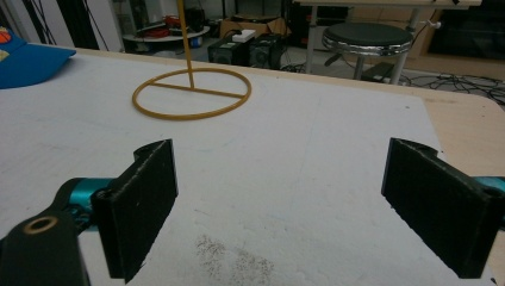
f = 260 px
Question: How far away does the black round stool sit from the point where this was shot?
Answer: Approx. 866 mm

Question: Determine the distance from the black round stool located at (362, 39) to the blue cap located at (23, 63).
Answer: Approx. 894 mm

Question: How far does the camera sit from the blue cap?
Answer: Approx. 386 mm

